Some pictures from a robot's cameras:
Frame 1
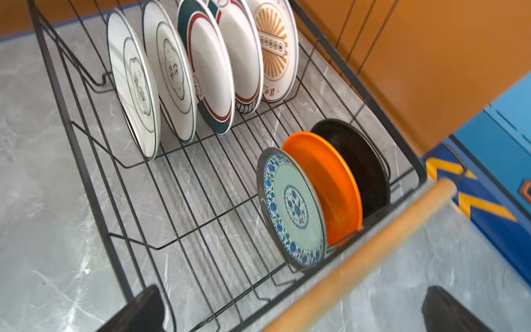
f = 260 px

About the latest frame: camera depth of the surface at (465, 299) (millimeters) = 372
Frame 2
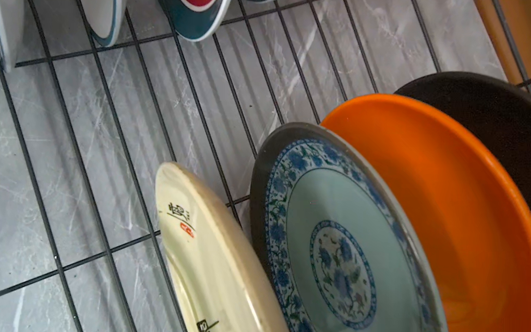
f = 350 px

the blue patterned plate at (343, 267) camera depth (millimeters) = 178
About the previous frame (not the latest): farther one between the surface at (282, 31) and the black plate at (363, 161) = surface at (282, 31)
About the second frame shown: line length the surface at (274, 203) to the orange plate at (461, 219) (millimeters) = 109
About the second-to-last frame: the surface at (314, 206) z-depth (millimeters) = 285
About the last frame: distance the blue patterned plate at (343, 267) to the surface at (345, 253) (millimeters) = 10
